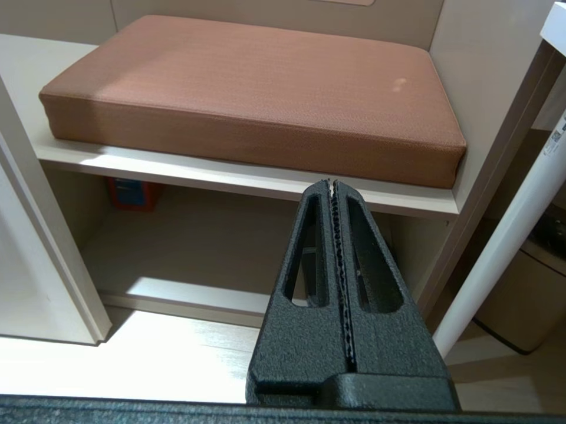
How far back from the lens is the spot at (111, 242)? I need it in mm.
966 millimeters
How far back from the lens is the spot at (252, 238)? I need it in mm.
994 millimeters
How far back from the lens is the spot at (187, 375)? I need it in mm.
800 millimeters
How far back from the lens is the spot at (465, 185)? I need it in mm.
575 millimeters
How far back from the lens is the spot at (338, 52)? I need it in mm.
806 millimeters
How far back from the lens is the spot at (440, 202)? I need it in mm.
604 millimeters
